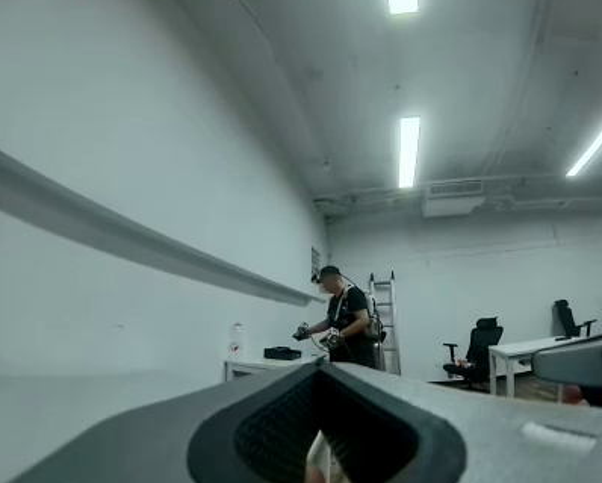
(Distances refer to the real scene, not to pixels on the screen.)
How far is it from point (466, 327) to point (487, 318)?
0.56 metres

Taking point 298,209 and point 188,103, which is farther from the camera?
point 298,209

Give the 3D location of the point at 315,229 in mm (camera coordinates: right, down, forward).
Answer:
(226, -192, 3582)

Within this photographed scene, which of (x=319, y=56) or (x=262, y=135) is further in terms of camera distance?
(x=262, y=135)

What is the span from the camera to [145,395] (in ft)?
2.35

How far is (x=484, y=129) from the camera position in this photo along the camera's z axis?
2264 mm

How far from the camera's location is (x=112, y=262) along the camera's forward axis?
91.7 cm

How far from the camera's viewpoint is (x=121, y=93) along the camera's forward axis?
862mm

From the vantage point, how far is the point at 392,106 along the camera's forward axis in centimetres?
221.5

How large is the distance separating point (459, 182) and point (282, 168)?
7.989 feet

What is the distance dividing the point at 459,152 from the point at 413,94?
4.100 ft

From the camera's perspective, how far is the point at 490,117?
6.825 ft

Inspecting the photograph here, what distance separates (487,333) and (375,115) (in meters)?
3.05

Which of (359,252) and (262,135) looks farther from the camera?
(359,252)

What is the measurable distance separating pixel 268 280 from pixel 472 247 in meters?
3.35

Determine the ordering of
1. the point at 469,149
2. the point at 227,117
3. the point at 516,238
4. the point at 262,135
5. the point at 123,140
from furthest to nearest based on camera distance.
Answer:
the point at 516,238 → the point at 469,149 → the point at 262,135 → the point at 227,117 → the point at 123,140

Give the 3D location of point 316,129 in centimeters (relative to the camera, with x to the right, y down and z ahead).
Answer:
(17.5, -129.8, 248.9)

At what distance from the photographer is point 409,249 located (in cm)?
356.5

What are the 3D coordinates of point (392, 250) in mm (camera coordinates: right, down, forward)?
(1540, 148, 3658)

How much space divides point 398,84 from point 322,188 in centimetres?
176.4

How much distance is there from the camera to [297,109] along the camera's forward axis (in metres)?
1.98

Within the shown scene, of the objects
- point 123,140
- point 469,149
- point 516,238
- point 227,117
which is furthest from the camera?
point 516,238

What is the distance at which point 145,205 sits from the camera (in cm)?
100.6
